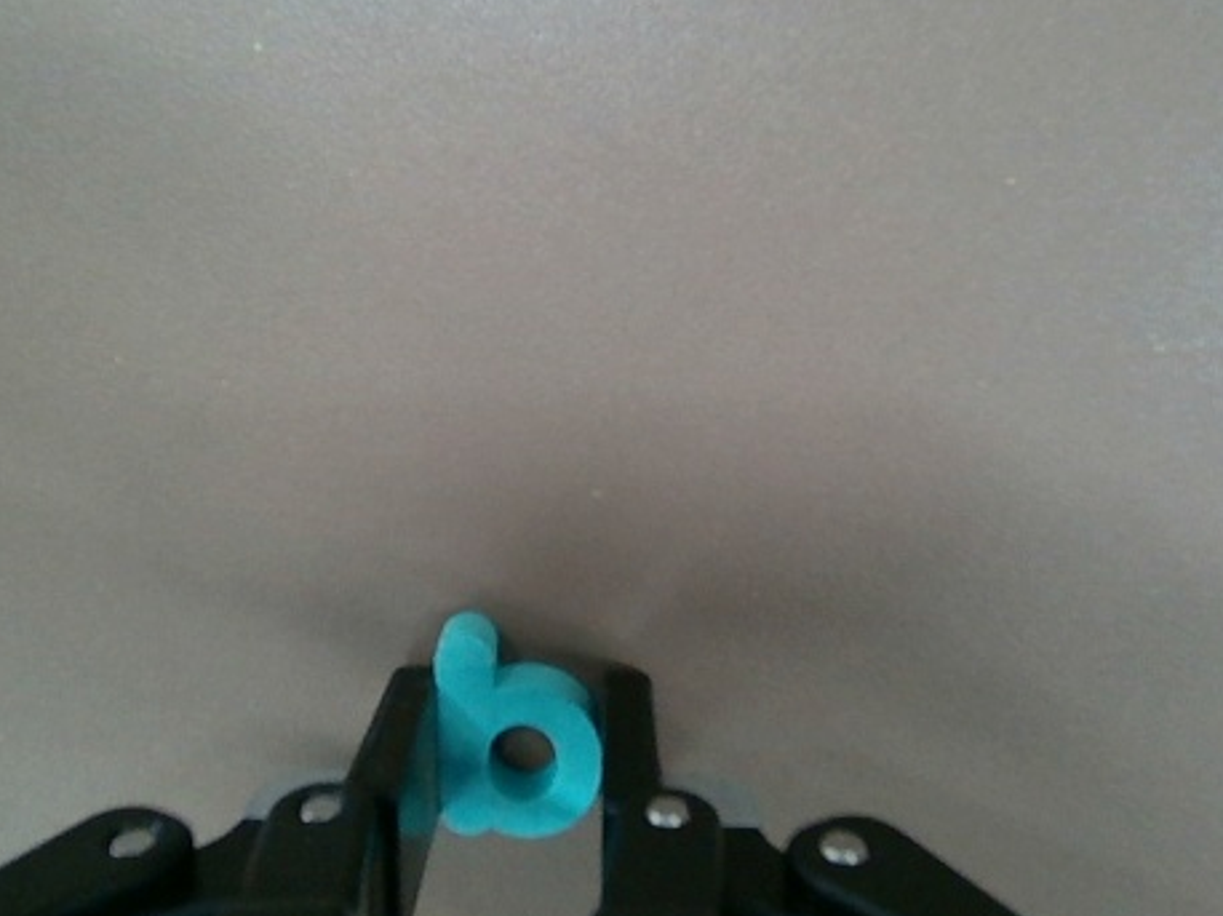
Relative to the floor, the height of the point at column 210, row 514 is 0.0 centimeters.
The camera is 14.8 centimeters above the floor.
